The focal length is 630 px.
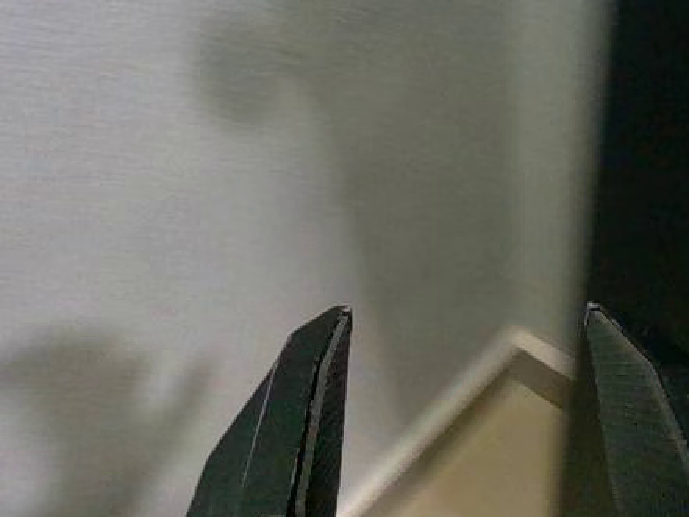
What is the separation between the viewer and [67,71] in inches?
12.73

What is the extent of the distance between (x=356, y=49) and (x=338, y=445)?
0.382 m

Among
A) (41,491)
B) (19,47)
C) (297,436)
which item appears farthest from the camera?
(41,491)

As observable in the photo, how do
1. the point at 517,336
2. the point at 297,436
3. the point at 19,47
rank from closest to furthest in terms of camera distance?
the point at 297,436 → the point at 19,47 → the point at 517,336

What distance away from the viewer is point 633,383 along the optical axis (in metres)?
0.088

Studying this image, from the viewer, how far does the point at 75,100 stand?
1.091 ft

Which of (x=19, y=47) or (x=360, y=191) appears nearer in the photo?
(x=19, y=47)

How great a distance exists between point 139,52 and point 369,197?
216mm

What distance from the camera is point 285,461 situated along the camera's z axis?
0.076 meters

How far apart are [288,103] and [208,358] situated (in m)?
0.187

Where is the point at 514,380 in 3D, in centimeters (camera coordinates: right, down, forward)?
(23.4, 16.7, 85.5)

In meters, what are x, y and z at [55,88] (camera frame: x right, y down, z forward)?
(-0.142, -0.084, 0.323)

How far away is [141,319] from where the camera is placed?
41.3cm

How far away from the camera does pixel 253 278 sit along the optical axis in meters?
0.463

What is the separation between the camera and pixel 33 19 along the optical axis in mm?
304

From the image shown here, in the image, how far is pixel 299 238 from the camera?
0.476 metres

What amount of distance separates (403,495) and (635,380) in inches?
30.10

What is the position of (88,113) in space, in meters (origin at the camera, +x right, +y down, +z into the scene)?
(-0.132, -0.076, 0.339)

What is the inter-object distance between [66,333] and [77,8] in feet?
0.592

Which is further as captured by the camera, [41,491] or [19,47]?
[41,491]

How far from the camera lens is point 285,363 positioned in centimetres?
9.2

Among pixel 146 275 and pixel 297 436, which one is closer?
pixel 297 436
